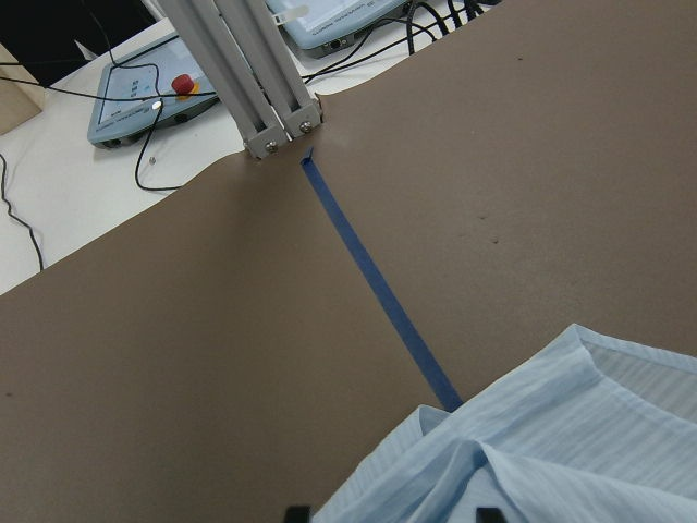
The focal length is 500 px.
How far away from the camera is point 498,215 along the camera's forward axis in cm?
31.5

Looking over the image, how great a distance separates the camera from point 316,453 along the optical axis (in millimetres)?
267

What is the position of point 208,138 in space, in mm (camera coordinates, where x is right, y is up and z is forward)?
(-188, 161, 672)

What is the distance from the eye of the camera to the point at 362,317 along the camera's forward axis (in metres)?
0.305

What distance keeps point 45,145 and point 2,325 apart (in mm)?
516

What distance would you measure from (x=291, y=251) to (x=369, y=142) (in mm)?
111

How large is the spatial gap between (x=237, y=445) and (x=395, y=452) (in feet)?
0.322

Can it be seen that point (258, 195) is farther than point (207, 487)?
Yes

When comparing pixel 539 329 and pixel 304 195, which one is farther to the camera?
pixel 304 195

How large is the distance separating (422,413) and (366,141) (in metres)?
0.226

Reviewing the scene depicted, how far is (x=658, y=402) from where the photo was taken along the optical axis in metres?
0.225

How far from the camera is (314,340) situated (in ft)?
1.009

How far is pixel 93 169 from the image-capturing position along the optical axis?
729mm

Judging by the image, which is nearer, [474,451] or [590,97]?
[474,451]

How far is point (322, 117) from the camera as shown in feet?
1.381

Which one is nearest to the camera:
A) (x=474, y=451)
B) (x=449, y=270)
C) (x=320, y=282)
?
(x=474, y=451)

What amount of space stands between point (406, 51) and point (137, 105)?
1.295 ft

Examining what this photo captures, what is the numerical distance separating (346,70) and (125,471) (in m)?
0.529

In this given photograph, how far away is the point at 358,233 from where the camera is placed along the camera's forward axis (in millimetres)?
345

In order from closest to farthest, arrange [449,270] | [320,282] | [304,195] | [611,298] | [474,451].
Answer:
[474,451] < [611,298] < [449,270] < [320,282] < [304,195]

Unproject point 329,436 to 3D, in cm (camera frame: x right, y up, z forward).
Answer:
(-1.1, -9.5, 27.0)

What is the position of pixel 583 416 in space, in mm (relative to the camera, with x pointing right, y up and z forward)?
(108, -73, 233)

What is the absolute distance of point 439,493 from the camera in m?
0.224
